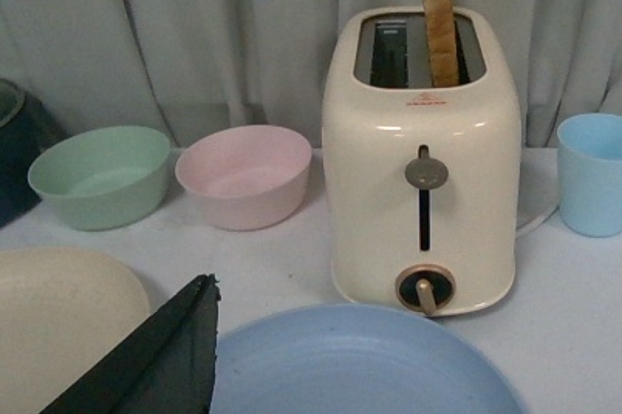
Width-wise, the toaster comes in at 11.9 cm.
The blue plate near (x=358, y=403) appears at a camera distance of 37.0 cm.
